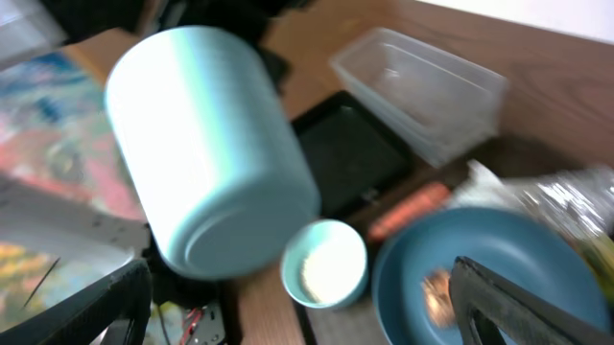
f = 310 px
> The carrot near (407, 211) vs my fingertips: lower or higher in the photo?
higher
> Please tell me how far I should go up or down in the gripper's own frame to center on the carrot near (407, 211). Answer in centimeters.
down 15.9 centimeters
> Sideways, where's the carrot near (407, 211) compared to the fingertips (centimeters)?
right 14.1 centimeters
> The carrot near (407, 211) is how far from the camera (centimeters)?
~43.1 centimeters
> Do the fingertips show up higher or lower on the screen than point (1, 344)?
higher
